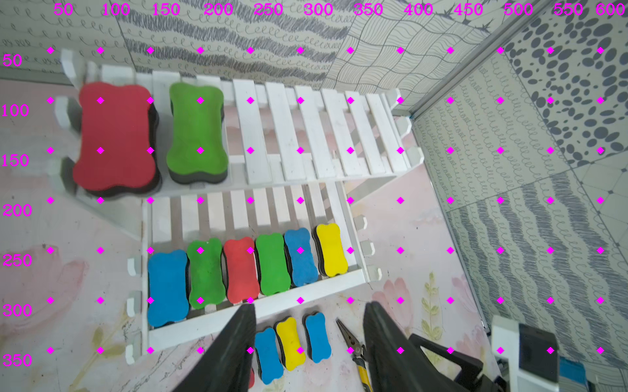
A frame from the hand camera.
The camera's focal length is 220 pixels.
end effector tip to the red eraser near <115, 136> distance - 150 mm
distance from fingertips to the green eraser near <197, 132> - 132 mm
